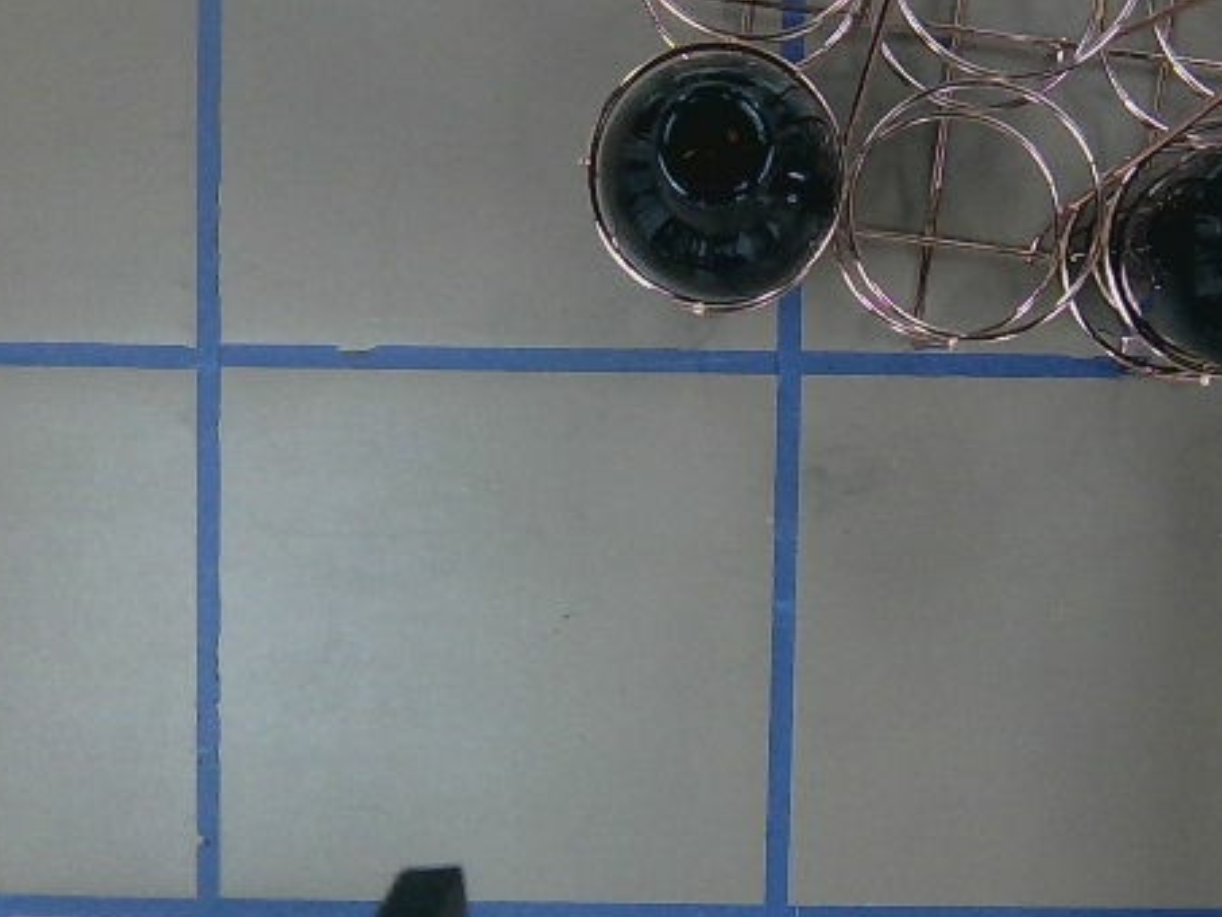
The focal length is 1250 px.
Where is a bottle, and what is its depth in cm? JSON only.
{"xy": [716, 171], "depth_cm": 26.8}
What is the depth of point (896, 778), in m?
0.535
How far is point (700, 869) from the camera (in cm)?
53.6
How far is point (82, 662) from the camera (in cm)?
52.9
